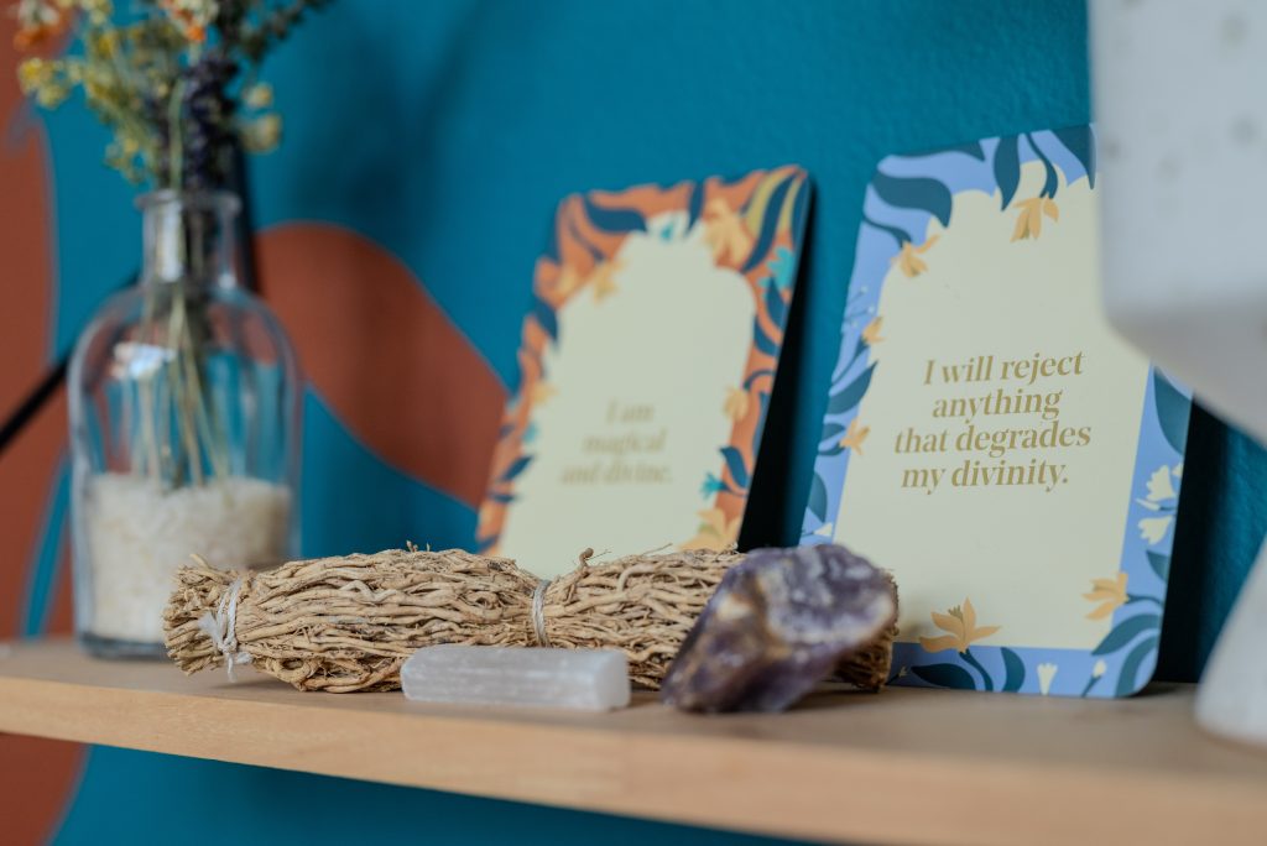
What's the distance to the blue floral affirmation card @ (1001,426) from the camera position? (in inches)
Approximately 16.5 inches.
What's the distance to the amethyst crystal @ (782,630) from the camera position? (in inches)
Approximately 13.8 inches.
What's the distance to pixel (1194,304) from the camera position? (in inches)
Approximately 12.8 inches.
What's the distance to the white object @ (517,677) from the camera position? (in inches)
Approximately 14.7 inches.
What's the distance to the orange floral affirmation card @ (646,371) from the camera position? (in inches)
Approximately 19.2 inches.
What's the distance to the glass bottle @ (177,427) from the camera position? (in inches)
Approximately 20.4 inches.
